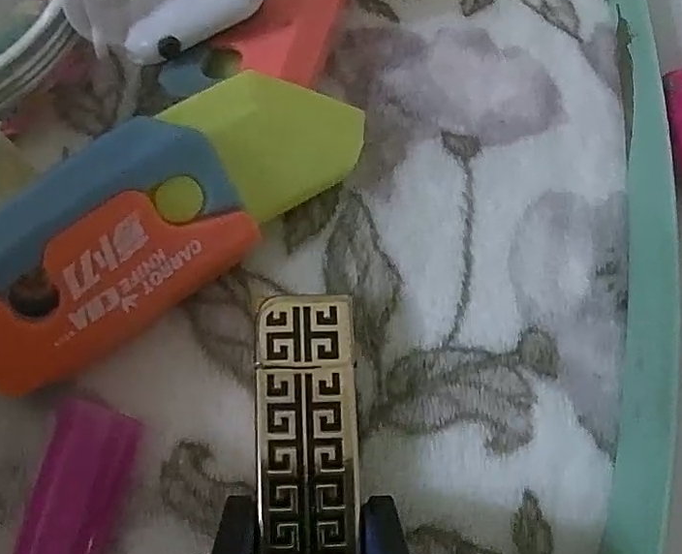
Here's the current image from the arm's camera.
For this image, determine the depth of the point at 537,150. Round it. 16 cm.
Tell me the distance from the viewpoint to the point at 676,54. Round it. 17 cm.
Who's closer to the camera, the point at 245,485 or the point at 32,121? The point at 245,485.
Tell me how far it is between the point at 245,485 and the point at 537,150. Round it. 12 cm.
